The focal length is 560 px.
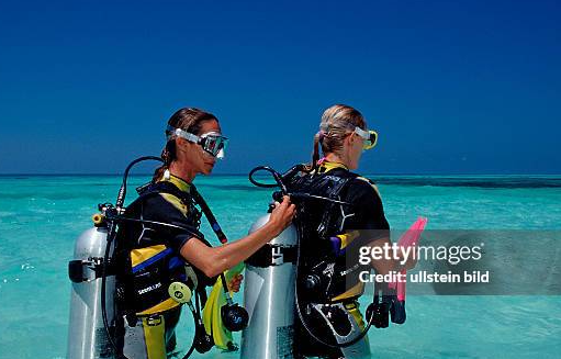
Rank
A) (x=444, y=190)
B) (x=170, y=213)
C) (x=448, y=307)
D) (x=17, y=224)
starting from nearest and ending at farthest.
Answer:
(x=170, y=213) → (x=448, y=307) → (x=17, y=224) → (x=444, y=190)

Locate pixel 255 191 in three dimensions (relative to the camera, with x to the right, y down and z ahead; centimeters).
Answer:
(-146, 70, 3235)

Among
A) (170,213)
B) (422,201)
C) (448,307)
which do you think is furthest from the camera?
(422,201)

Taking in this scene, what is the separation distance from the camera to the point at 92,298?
2729 millimetres

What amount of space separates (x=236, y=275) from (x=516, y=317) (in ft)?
11.8

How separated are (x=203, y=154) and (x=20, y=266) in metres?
6.13

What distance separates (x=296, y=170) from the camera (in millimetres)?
3044

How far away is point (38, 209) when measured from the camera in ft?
60.1

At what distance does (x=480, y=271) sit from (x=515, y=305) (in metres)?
2.19

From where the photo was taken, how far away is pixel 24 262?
8.02 m

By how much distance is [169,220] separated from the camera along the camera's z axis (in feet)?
8.14

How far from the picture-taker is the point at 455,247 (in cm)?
994

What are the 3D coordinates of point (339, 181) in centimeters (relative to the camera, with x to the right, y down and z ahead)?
(28, 1, 268)

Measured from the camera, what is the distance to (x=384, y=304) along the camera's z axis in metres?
2.73

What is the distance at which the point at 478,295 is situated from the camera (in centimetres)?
641

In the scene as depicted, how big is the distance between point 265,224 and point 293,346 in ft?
2.32

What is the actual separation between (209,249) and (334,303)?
2.49 ft

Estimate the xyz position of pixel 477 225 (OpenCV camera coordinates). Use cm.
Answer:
(455, 107, 1289)

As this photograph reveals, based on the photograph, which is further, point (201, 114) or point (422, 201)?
point (422, 201)

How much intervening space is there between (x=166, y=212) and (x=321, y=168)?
0.83 meters

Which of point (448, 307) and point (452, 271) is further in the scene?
point (452, 271)

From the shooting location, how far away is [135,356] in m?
2.66

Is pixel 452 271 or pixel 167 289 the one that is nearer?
pixel 167 289
